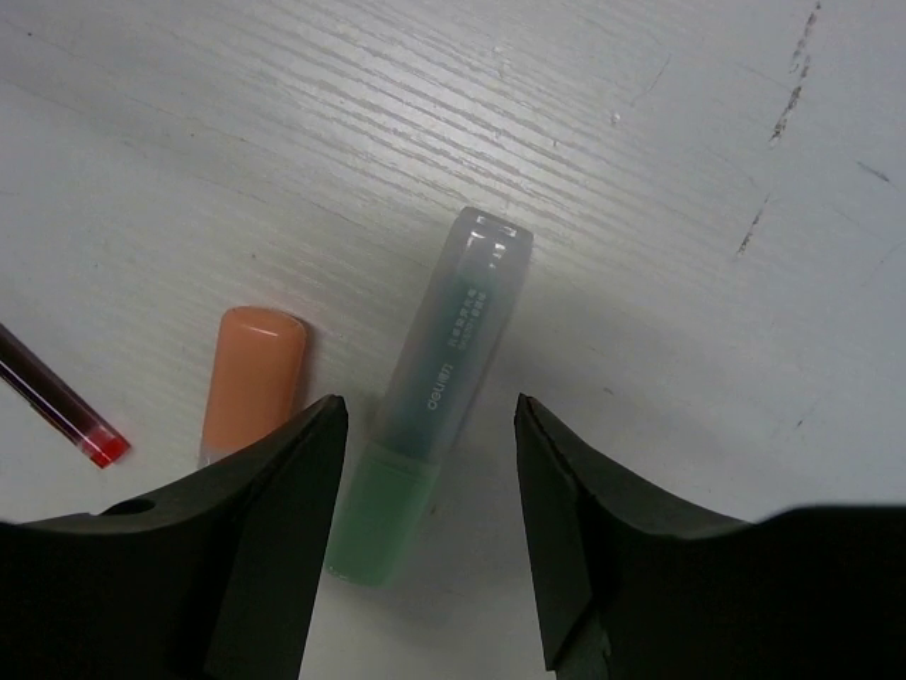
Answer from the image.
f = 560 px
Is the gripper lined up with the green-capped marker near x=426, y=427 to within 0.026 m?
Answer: yes
